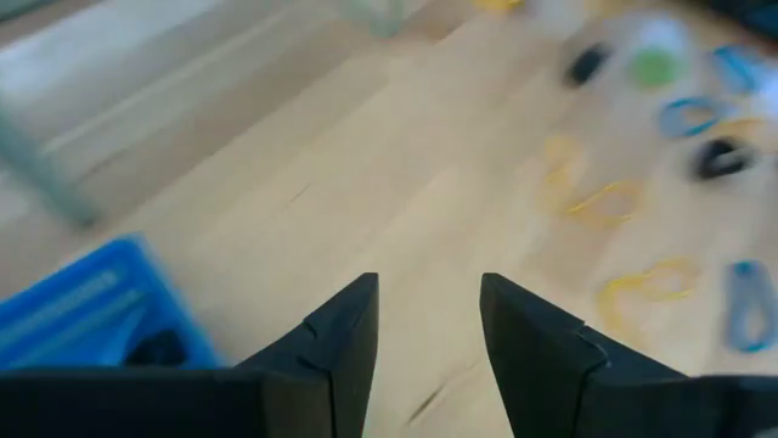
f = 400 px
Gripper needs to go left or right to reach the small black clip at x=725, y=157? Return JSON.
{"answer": "right"}
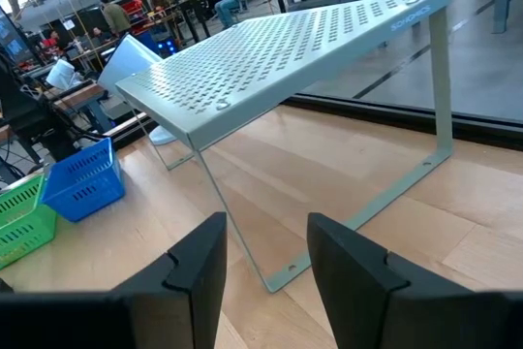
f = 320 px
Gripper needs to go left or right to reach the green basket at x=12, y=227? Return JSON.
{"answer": "left"}
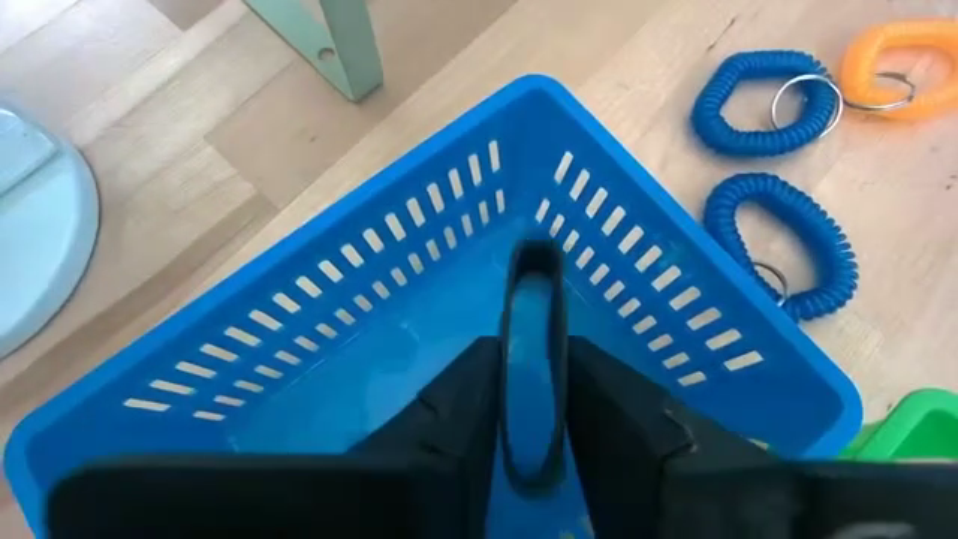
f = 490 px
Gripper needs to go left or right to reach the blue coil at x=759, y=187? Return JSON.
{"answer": "right"}
